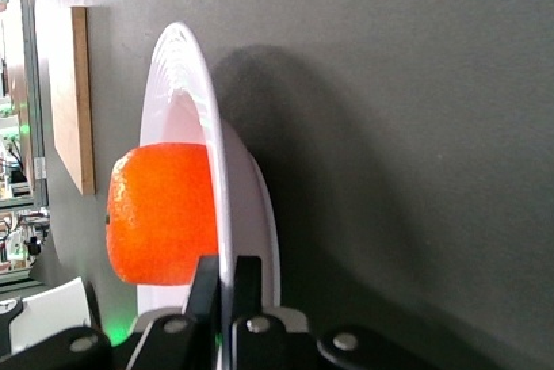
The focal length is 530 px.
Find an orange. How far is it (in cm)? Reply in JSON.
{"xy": [160, 195], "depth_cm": 20.6}
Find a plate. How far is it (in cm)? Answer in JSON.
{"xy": [182, 110], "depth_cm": 25.1}
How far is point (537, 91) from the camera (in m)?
0.118
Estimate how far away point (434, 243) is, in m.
0.149
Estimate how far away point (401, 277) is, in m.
0.162
